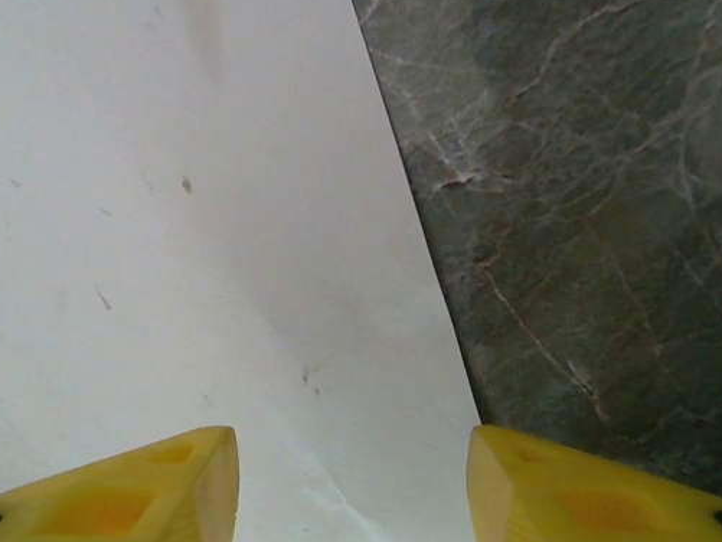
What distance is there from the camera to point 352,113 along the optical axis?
8.4cm

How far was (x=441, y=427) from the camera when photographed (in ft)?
0.336

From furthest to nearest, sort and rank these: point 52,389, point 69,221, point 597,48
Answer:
point 52,389
point 69,221
point 597,48

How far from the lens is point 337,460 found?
0.374 feet

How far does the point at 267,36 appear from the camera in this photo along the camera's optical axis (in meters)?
0.083

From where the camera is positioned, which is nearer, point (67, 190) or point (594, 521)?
point (594, 521)

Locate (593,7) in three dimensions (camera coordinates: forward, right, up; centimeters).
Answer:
(6.9, 2.9, 3.3)

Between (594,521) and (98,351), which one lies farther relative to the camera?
(98,351)

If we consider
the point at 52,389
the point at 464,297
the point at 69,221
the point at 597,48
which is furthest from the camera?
the point at 52,389

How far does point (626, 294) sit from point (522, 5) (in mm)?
43

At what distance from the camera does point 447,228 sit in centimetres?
8.7

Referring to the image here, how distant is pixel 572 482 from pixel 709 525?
1.5 centimetres

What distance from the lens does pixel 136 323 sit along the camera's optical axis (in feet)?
0.384

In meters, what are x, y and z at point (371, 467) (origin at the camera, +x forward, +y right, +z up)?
(0.112, 0.002, -0.038)

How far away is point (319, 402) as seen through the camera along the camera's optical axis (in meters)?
0.109

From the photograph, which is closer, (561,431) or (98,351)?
(561,431)

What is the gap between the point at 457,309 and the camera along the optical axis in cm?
9.2

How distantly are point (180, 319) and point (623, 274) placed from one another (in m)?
0.080

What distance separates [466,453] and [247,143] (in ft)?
0.218

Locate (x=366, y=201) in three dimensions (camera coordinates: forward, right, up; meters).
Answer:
(0.089, 0.001, 0.011)

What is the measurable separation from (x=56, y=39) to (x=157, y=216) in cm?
3.5

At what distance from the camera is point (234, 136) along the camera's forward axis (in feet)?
0.302

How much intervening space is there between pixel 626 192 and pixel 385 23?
4.1 centimetres
